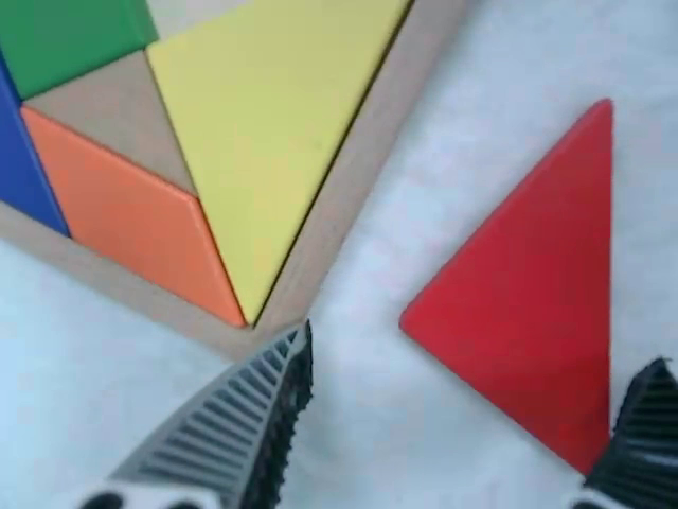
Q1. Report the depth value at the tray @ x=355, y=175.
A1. 11.8cm.

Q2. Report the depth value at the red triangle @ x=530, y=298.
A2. 11.9cm.

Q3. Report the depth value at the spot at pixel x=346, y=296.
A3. 12.9cm.

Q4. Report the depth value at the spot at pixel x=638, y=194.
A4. 11.3cm.

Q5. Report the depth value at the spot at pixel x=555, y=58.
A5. 10.9cm.

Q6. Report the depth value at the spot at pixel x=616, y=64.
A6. 10.8cm.

